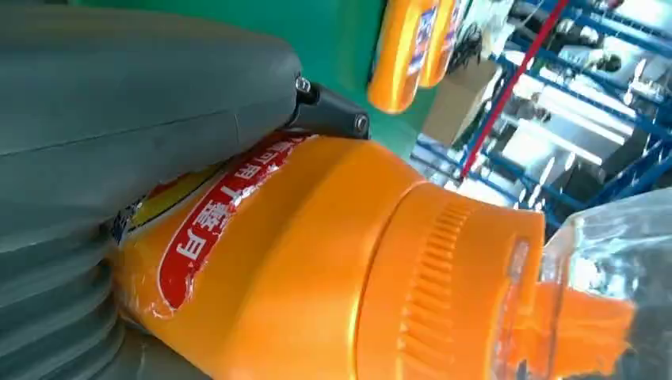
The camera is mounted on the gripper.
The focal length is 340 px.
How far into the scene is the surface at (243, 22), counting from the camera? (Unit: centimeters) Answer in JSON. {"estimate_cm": 29.0}
